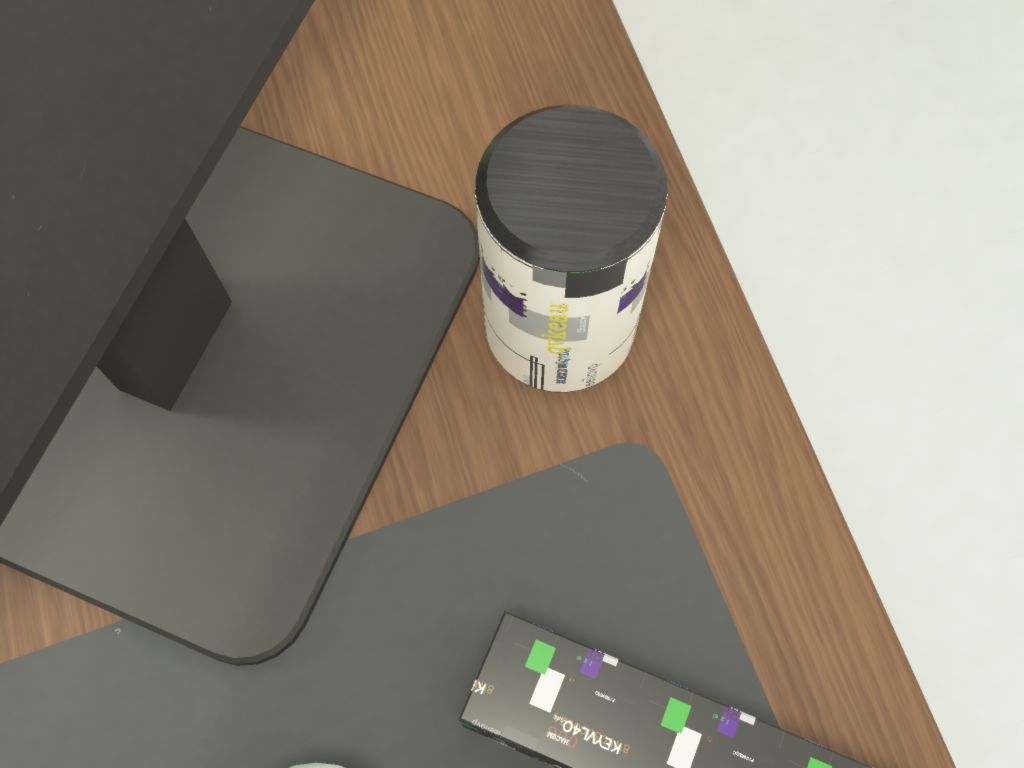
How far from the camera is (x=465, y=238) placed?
497mm

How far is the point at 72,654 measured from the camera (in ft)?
1.452

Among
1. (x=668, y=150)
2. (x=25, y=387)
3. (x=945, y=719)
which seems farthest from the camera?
(x=945, y=719)

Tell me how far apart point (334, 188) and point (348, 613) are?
0.625ft

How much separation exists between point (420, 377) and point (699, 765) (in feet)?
0.627

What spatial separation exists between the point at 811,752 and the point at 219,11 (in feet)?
1.060

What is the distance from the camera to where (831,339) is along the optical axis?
49.03 inches

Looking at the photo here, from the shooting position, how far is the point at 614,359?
46.5 centimetres

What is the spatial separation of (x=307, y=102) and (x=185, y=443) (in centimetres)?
18.0

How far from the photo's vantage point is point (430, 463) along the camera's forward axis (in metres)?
0.472

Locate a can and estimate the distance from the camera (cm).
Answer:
(566,242), 37.1 cm

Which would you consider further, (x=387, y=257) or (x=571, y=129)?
(x=387, y=257)

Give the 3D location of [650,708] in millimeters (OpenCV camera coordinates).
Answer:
(49, 116, 398)

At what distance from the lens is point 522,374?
1.545ft

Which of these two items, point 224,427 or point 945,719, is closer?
point 224,427

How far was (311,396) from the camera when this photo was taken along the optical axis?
47.1 cm

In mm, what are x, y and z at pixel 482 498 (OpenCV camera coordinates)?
(-12, 48, 464)

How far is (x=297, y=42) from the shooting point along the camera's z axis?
0.550m
